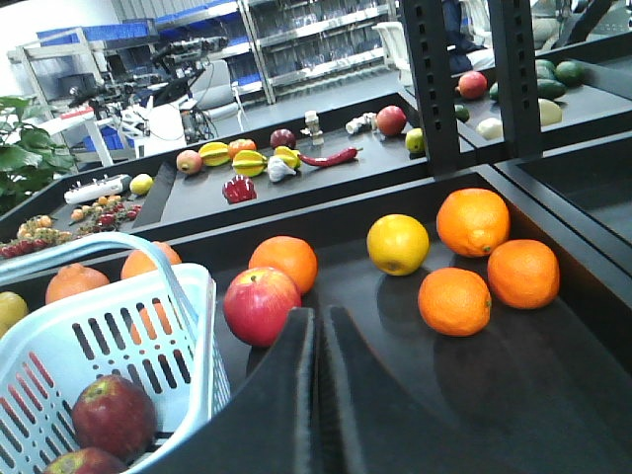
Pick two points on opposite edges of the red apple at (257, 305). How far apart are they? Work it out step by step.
Physical size ≈ 9.3 cm
Edge pixels: (235, 335), (282, 272)
Size in the image = √((282 − 235)² + (335 − 272)²) = 79 px
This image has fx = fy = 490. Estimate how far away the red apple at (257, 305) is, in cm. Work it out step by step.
Depth = focal length × physical size ÷ size in the image = 490 × 9.3 ÷ 79 = 57.7 cm
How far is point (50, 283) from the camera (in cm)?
79.1
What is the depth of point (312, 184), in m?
1.157
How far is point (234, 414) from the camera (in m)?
0.074
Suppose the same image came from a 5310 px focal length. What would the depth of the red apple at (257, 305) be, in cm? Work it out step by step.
Depth = focal length × physical size ÷ size in the image = 5310 × 9.3 ÷ 79 = 625.1 cm
